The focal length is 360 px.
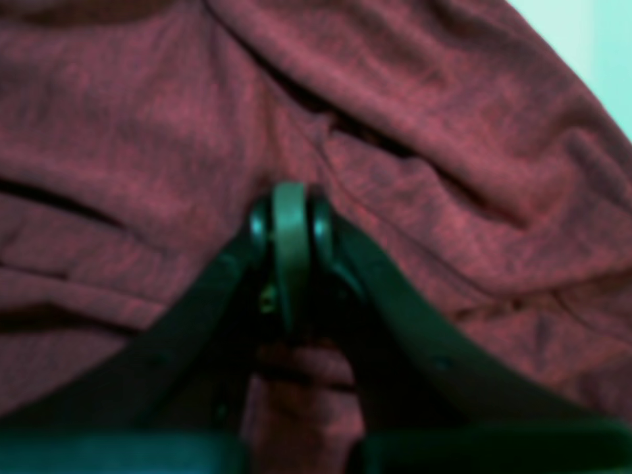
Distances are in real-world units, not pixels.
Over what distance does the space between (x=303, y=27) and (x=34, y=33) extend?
9.0 cm

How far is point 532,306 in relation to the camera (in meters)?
0.127

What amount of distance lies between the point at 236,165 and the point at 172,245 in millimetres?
32

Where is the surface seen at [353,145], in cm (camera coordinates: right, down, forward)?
(1.3, -3.2, 12.5)

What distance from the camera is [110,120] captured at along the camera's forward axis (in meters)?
0.113

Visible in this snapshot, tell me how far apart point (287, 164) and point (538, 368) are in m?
0.107

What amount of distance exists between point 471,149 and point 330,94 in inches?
2.03

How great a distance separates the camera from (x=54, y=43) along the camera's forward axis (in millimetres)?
116

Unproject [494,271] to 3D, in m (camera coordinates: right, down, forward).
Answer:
(0.058, 0.011, 0.119)

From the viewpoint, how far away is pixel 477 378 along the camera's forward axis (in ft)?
0.178

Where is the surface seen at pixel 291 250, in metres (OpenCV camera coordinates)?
(-0.006, 0.003, 0.091)

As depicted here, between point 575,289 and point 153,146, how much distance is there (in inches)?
5.93

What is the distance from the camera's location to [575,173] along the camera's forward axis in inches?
5.40

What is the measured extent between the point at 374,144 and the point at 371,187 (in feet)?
0.052

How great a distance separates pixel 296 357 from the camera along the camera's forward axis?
112 mm

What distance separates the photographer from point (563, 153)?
139mm

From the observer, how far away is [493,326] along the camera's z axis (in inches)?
4.87

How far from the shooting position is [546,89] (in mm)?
137
